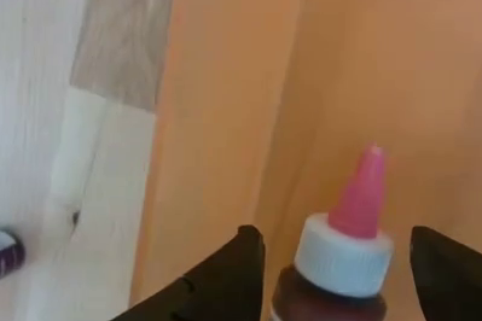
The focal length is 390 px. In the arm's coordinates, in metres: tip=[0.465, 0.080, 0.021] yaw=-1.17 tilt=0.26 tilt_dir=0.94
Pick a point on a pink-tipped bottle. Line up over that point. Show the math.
Pink-tipped bottle: at (335, 280)
Spot straight below the gripper: (338, 240)
Offset right in the picture: about -0.001 m
Offset up in the picture: about -0.010 m
Picture right, in the arm's axes = (cos(yaw), sin(yaw)) = (cos(-1.17), sin(-1.17)) = (0.390, -0.921)
Picture up, in the arm's axes = (-sin(yaw), cos(yaw)) = (0.921, 0.390)
Move = offset right * picture right + offset up * picture up = -0.001 * (0.390, -0.921) + (-0.010) * (0.921, 0.390) = (-0.010, -0.003) m
Goal = tip + move = (0.465, 0.080) + (-0.010, -0.003) = (0.455, 0.077) m
Length of the move = sqrt((-0.010)^2 + (-0.003)^2) = 0.010 m
Lined up before moving (within 0.02 m)? 0.010 < 0.02, so yes
